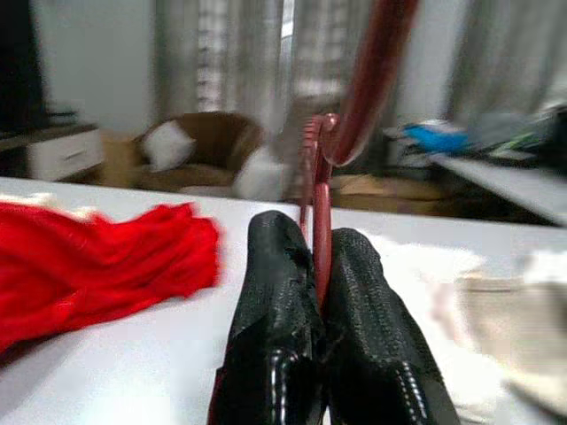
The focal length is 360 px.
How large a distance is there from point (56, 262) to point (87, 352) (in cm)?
9.3

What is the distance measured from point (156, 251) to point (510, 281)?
0.352 m

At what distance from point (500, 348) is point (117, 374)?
30.5cm

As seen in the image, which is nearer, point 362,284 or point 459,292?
point 362,284

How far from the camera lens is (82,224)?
364mm

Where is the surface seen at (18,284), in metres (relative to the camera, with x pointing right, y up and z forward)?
(-0.222, -0.062, 0.291)

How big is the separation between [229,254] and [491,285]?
0.984ft

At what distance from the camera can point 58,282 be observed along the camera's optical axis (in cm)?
32.1

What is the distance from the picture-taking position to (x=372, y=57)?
5.4 cm

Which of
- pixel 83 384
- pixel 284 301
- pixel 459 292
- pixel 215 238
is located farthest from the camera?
pixel 215 238

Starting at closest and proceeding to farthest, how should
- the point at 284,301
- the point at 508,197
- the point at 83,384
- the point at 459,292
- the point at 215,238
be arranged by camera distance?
1. the point at 284,301
2. the point at 83,384
3. the point at 459,292
4. the point at 215,238
5. the point at 508,197

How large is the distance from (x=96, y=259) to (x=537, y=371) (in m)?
0.400

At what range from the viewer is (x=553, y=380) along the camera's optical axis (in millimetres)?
276

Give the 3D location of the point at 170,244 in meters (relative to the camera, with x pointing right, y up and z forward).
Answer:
(-0.129, -0.039, 0.398)

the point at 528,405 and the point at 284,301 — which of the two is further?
the point at 528,405

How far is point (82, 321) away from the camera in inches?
12.35

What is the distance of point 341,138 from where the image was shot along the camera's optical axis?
0.065 meters

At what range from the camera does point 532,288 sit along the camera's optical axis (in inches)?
12.62

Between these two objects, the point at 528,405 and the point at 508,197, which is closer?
the point at 528,405

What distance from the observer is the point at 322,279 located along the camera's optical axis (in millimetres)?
74

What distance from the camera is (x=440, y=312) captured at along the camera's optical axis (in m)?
0.312

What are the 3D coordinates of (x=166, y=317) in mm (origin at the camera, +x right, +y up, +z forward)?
(-112, -102, 333)

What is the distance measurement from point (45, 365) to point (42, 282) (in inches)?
2.96
